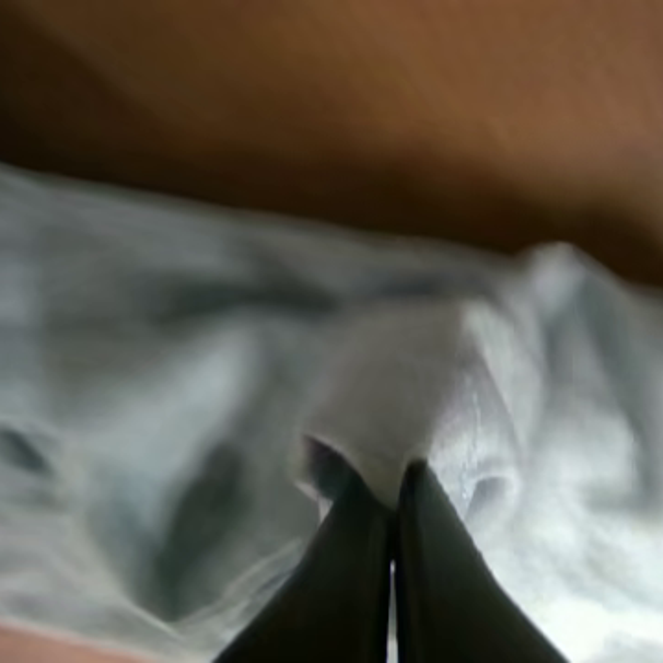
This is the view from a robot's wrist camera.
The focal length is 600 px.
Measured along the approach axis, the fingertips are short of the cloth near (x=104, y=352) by 2 in.
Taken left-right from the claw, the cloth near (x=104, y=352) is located 3 in to the left.
